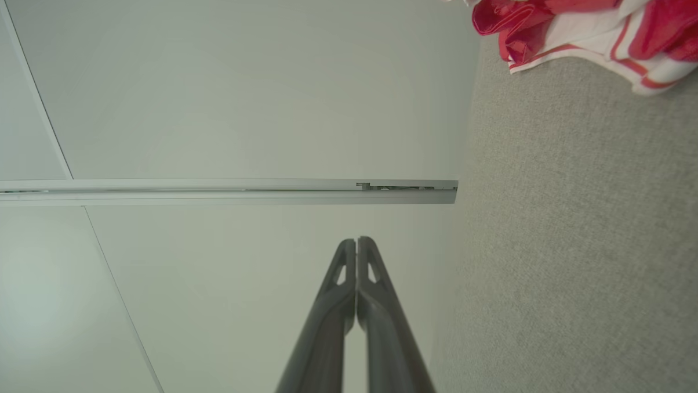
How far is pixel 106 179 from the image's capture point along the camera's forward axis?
2.442 feet

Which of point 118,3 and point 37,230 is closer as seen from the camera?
point 118,3

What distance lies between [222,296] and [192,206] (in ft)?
1.008

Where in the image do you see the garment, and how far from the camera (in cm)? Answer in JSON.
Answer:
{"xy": [590, 18], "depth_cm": 15.8}

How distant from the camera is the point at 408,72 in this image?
66.0cm

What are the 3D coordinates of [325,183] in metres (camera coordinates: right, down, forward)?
(-0.064, -0.035, 0.751)

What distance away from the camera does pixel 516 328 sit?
0.726 ft

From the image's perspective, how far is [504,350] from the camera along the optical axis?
0.776 feet

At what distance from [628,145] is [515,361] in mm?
181

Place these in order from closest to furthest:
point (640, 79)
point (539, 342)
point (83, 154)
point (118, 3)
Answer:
point (640, 79) → point (539, 342) → point (118, 3) → point (83, 154)

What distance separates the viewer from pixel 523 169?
0.753ft

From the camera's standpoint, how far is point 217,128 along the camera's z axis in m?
0.705

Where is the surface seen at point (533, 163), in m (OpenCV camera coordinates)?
(0.140, -0.025, 0.216)

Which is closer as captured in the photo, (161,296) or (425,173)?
(425,173)

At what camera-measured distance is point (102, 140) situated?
2.328 feet

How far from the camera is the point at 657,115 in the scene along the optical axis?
0.408ft

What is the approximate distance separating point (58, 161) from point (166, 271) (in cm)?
39.3

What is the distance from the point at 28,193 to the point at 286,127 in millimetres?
716
